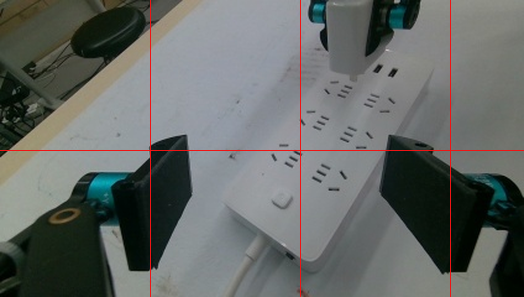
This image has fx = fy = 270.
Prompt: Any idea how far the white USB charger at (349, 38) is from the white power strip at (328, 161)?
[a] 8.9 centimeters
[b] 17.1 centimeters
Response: [a]

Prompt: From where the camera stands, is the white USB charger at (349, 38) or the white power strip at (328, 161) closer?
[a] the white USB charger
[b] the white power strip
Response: [a]

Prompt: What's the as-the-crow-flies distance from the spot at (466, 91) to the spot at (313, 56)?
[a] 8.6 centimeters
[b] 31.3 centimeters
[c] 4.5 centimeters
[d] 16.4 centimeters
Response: [d]

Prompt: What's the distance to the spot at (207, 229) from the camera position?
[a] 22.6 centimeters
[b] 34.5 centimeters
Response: [a]

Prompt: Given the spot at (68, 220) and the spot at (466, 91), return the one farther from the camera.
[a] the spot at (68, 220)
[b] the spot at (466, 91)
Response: [b]

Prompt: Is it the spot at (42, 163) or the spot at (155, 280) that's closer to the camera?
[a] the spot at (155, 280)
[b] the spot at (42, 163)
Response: [a]

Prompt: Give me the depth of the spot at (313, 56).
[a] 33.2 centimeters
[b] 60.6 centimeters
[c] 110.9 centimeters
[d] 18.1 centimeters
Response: [a]

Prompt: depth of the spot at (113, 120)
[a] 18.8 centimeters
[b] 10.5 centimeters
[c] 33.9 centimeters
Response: [c]

